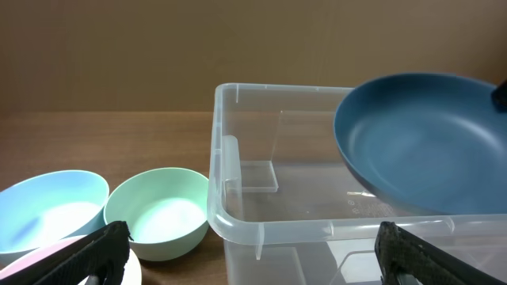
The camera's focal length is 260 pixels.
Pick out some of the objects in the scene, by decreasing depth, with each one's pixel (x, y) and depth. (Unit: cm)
1. light green bowl: [163, 210], 33.0 cm
2. light blue bowl: [45, 209], 31.1 cm

